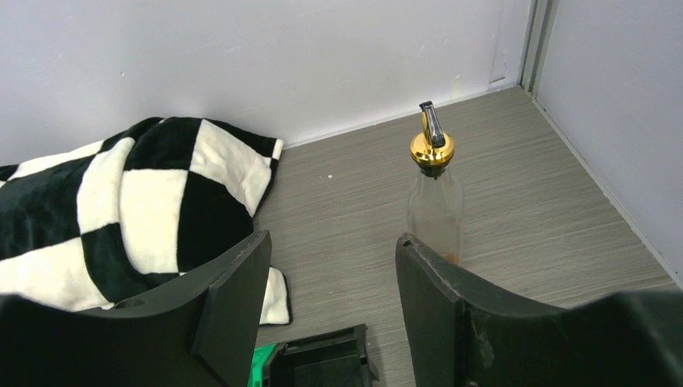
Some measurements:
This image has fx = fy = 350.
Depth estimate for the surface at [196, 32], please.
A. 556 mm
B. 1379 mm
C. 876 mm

A. 556 mm

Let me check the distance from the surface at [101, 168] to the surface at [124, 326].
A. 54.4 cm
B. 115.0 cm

A. 54.4 cm

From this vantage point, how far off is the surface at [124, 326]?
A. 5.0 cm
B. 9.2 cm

A. 5.0 cm

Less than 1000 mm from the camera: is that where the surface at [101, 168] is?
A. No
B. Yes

B. Yes

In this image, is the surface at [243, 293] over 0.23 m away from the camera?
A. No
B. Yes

A. No

